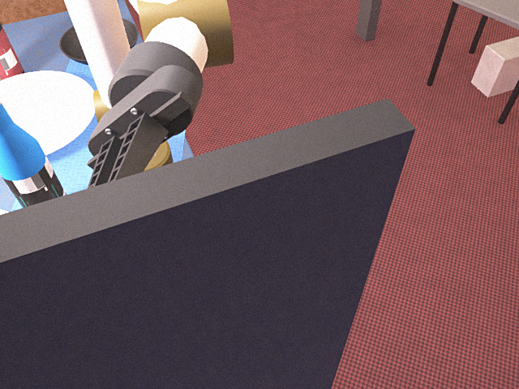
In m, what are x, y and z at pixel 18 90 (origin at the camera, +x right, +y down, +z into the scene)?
(-0.451, -0.195, 0.880)

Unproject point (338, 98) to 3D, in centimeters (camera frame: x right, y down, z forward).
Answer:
(38.0, -46.1, 226.1)

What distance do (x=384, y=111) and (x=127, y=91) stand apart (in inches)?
9.21

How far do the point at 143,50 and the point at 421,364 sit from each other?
139.8 centimetres

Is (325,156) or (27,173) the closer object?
(325,156)

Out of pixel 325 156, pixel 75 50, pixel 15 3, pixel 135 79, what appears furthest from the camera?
pixel 15 3

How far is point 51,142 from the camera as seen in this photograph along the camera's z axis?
79.9 cm

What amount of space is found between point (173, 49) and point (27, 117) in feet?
1.928

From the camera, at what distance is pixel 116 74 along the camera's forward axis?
358mm

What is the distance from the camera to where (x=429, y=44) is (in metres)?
2.523

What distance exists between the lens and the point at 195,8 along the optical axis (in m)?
0.411

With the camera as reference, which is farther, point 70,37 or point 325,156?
point 70,37

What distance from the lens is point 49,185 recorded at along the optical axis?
0.636 metres

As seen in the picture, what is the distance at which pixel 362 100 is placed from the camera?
225.0cm

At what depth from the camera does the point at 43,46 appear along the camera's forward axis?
3.260ft

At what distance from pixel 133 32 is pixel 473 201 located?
1459 millimetres

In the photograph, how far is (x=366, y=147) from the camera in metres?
0.180

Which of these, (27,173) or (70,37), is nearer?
(27,173)

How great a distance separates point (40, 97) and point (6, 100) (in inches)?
2.40

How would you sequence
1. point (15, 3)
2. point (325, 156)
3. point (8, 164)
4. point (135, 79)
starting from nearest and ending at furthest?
point (325, 156) < point (135, 79) < point (8, 164) < point (15, 3)

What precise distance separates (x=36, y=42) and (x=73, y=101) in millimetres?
248

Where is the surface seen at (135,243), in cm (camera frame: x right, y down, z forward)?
(-4.4, 1.8, 16.8)

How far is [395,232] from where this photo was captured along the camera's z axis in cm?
177.0
